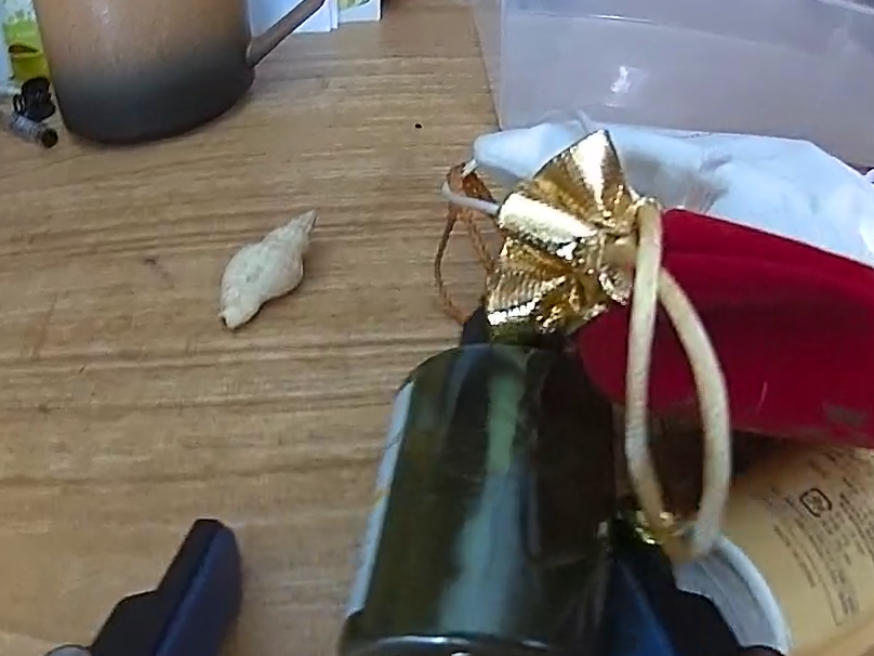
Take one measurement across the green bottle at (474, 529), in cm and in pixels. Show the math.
Real size ≈ 3.5 cm
Opposite edges: (369, 525), (607, 535)
Size in the image = √((607 − 369)² + (535 − 525)²) = 238 px
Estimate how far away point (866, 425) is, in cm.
7.5
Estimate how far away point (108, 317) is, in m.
0.17
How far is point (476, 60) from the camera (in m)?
0.29
